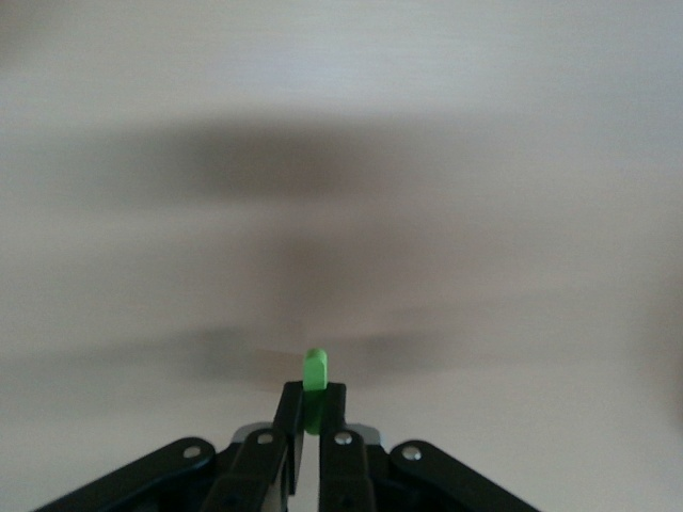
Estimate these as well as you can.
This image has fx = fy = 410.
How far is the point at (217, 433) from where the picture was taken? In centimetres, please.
20.9 centimetres
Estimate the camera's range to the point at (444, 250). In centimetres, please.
17.9 centimetres
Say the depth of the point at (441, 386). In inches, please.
8.0 inches
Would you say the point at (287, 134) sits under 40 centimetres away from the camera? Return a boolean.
true
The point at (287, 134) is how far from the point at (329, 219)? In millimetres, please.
38 millimetres
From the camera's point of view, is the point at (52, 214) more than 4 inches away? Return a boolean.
true
